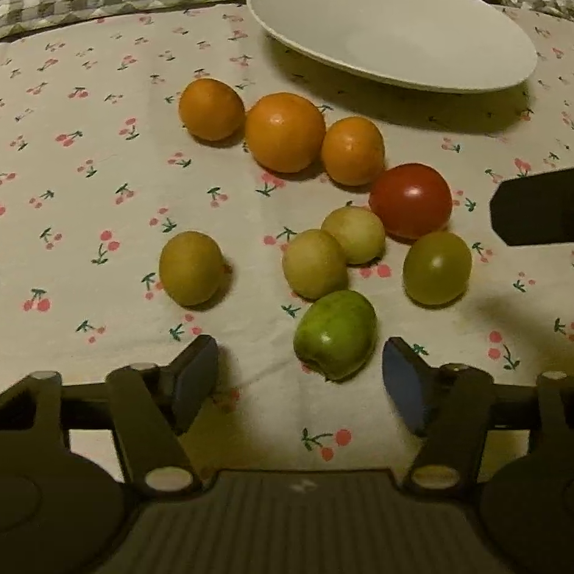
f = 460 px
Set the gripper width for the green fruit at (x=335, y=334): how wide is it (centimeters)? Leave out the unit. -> 2.9
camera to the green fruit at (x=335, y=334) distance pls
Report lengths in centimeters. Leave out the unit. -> 15.5
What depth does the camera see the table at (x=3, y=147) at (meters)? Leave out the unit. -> 0.233
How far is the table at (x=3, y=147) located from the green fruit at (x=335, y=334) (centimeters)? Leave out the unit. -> 22.9
